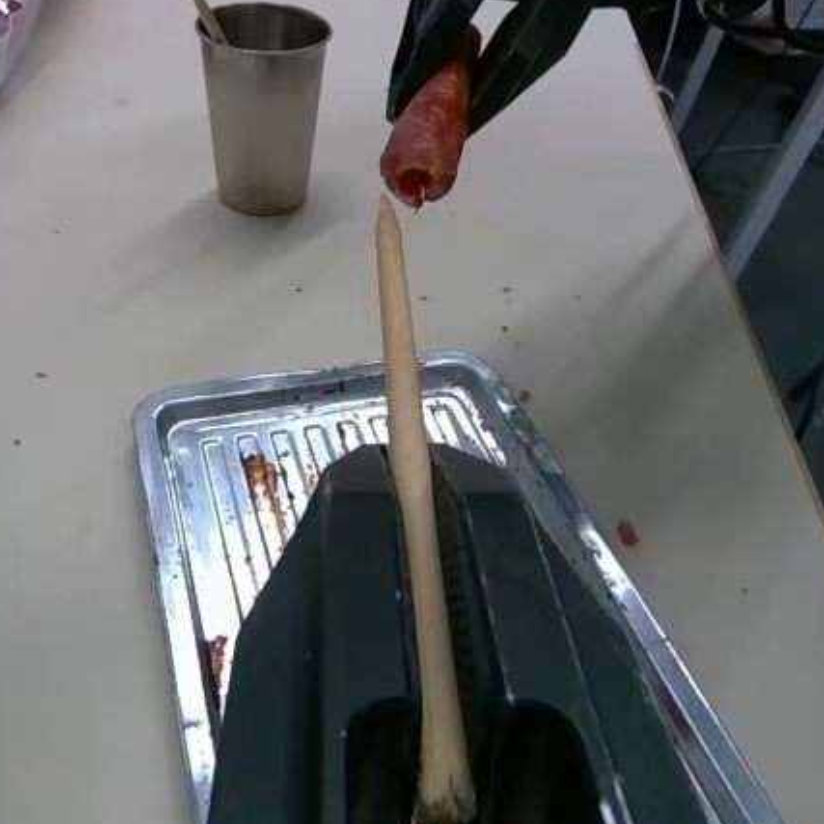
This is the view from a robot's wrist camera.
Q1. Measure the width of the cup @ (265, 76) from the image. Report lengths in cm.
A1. 5.1 cm.

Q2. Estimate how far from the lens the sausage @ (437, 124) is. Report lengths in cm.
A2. 16.7 cm.

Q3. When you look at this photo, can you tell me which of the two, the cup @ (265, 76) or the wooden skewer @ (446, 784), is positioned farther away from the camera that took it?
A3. The cup.

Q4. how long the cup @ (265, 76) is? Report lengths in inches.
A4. 3.9 in.

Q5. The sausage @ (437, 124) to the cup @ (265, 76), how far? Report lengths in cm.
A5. 20.3 cm.

